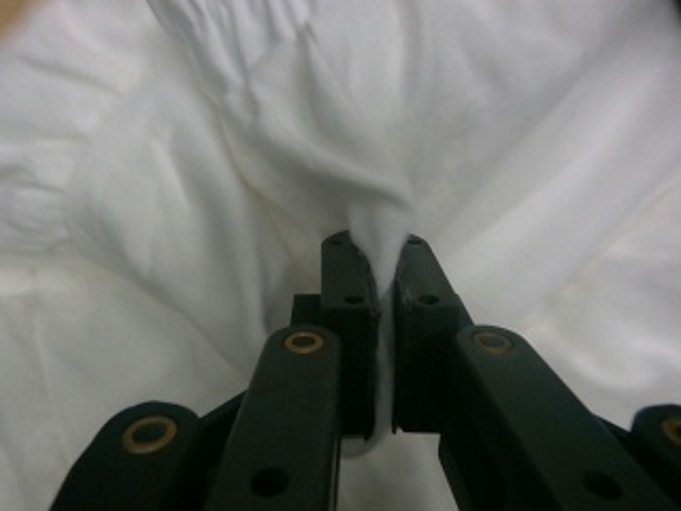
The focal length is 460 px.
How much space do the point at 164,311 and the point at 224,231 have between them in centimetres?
2.8

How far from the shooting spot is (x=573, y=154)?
134 mm

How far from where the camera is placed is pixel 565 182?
130mm

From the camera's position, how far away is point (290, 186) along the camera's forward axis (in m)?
0.12

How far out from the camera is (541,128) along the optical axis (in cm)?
13.8

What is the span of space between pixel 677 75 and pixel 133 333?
0.18 metres

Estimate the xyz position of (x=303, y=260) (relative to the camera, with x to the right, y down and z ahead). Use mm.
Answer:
(-10, 1, 118)

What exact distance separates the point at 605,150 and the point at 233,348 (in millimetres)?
119

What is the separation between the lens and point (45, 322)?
128 millimetres

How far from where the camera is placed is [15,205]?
14.1 cm

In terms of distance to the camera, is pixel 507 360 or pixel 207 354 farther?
pixel 207 354

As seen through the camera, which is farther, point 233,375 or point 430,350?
point 233,375

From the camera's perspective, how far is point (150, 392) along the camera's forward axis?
115 millimetres

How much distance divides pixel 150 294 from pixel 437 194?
0.08 m

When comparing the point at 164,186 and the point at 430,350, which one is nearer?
the point at 430,350

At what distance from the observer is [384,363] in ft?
0.29

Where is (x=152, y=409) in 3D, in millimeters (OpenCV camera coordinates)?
(-25, 20, 60)

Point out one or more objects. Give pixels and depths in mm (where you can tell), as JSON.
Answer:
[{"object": "white cloth", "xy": [377, 228], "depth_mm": 100}, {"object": "gathered band", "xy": [239, 33]}]
